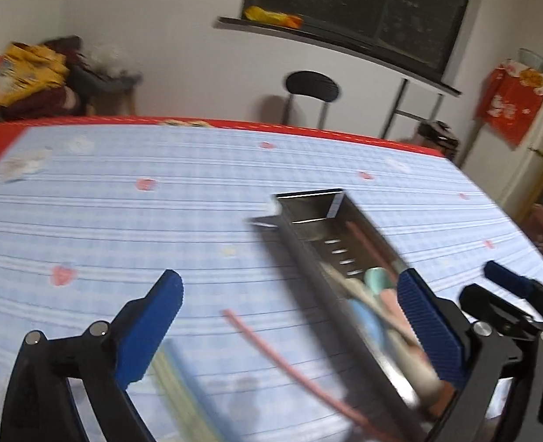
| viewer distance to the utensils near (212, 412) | 15 centimetres |
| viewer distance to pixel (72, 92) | 58 centimetres |
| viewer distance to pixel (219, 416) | 15 centimetres |
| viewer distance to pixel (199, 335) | 20 centimetres |
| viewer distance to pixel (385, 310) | 23 centimetres |
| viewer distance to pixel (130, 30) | 80 centimetres |
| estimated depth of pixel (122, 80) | 76 centimetres |
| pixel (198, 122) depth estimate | 48 centimetres |
